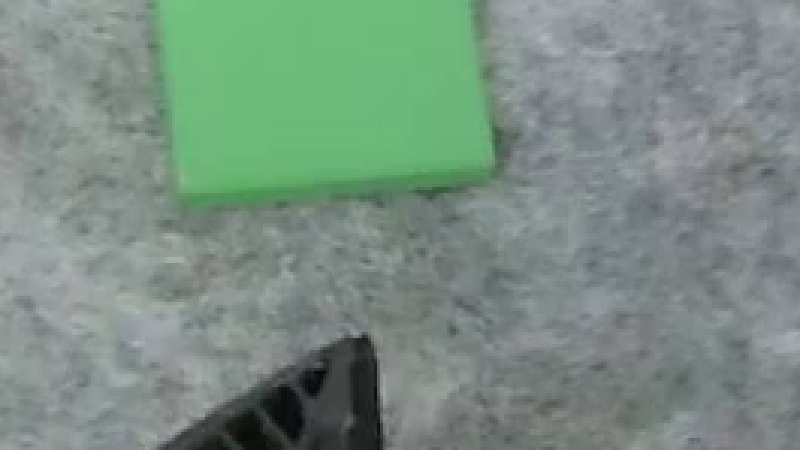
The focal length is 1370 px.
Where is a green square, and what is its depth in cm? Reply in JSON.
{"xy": [324, 34], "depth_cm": 15.5}
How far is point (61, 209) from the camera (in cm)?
15.2
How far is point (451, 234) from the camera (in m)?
0.160
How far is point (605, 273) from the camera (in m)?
0.163
